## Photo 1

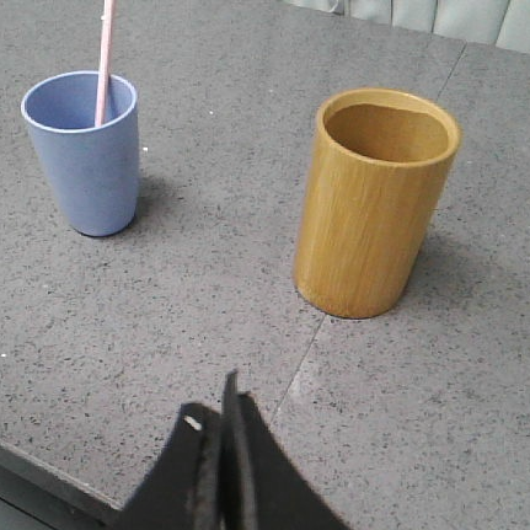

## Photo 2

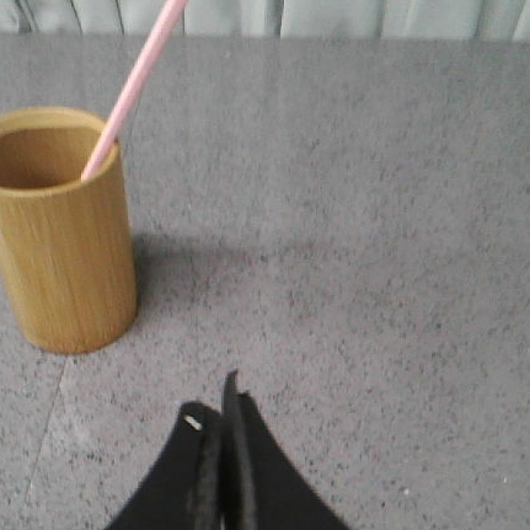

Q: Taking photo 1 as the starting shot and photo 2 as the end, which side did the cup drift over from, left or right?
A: right
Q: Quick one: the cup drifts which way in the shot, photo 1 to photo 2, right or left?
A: left
